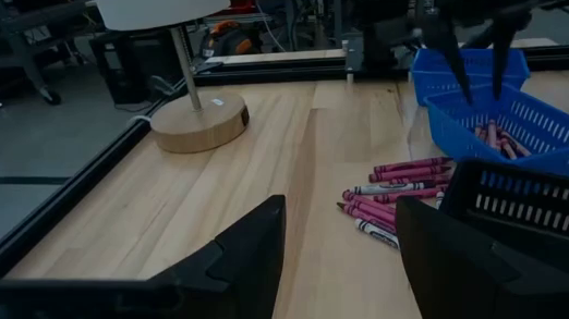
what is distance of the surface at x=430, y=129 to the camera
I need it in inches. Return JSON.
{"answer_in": 16.7}
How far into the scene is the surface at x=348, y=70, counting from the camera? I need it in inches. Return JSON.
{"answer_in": 24.8}
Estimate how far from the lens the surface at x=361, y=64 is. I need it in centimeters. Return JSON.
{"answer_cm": 62.9}
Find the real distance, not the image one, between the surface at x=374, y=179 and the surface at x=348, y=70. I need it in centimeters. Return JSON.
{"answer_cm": 30.9}
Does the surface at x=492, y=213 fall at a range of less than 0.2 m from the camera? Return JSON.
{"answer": false}
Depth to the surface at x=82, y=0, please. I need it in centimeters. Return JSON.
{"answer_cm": 332.9}
